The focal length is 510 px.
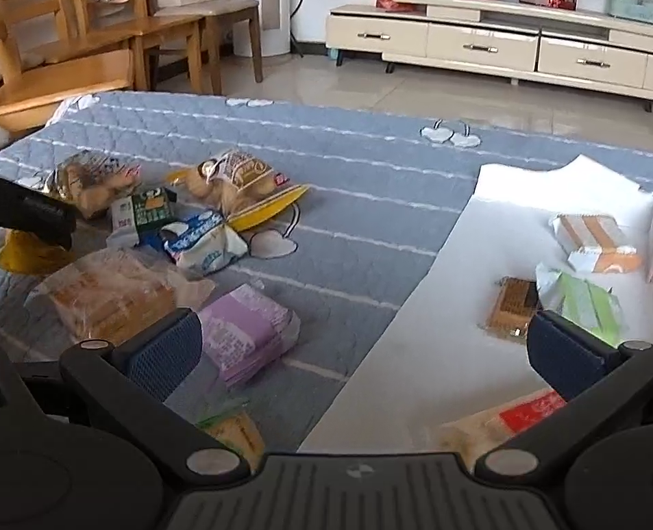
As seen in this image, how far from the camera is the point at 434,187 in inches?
17.94

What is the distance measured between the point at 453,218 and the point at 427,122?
217mm

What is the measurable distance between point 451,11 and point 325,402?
2589mm

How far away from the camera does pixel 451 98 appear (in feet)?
7.526

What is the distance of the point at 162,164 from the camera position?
20.15 inches

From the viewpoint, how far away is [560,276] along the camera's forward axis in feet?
0.907

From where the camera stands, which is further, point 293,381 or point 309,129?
point 309,129

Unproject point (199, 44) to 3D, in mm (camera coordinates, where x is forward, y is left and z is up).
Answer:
(2068, 584, 964)

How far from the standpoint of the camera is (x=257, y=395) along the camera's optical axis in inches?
10.55

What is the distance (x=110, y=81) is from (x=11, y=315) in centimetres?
88.2

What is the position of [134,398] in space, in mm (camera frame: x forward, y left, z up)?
(71, 29, -21)

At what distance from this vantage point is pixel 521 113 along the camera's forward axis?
213.3 cm

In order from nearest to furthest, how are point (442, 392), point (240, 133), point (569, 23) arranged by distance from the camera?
point (442, 392), point (240, 133), point (569, 23)

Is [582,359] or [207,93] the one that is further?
[207,93]

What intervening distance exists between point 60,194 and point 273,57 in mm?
2771

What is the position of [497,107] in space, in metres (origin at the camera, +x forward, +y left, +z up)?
(2.185, -0.790, 0.723)

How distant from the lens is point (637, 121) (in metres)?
2.042

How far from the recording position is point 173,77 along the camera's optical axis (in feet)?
8.257

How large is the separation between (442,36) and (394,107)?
0.591 m

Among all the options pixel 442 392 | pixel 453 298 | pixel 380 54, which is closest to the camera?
pixel 442 392

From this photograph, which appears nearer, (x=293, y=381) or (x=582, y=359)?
(x=582, y=359)

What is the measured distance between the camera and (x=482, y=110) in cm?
214.3

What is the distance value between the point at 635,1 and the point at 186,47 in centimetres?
225.3
